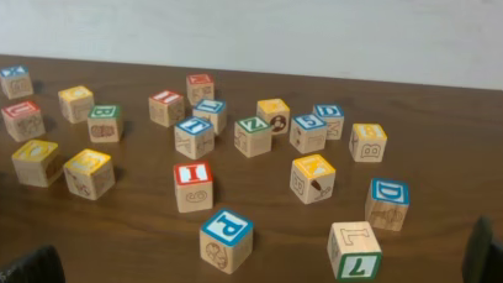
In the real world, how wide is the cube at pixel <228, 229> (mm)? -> 40 mm
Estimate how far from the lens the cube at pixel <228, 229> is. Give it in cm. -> 29.3 cm
